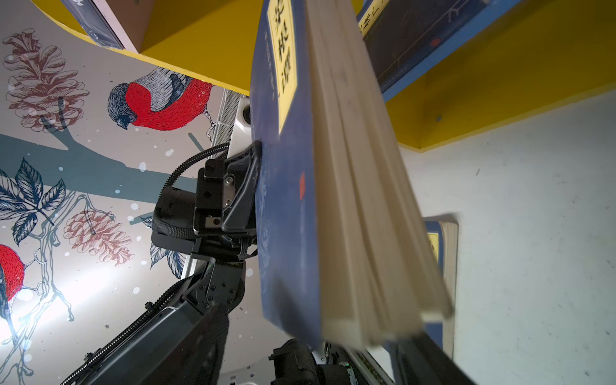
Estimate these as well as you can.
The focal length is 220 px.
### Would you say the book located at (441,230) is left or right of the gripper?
Right.

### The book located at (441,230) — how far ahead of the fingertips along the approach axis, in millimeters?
153mm.

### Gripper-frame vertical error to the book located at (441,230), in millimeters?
75mm down.

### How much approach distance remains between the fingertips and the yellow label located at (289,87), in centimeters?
4.1cm.

